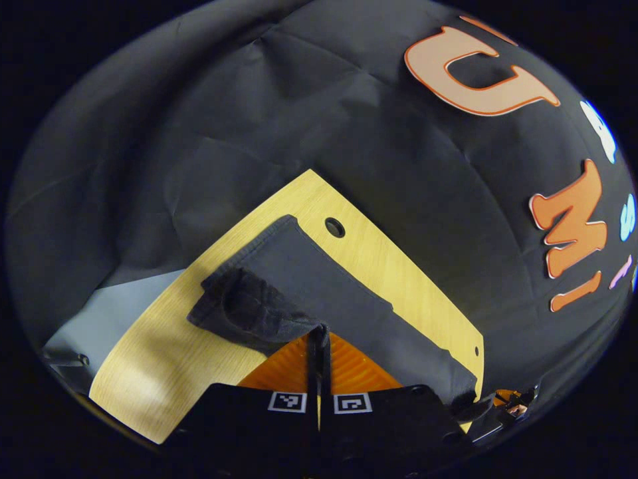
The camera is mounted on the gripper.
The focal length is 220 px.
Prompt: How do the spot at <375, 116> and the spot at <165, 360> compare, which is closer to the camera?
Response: spot at <165, 360>

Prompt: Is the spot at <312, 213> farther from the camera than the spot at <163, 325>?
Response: Yes.

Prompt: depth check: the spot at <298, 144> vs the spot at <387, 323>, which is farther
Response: spot at <298, 144>

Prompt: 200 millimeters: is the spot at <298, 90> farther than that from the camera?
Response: Yes.

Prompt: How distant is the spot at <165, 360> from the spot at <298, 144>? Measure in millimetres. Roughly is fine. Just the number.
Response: 575

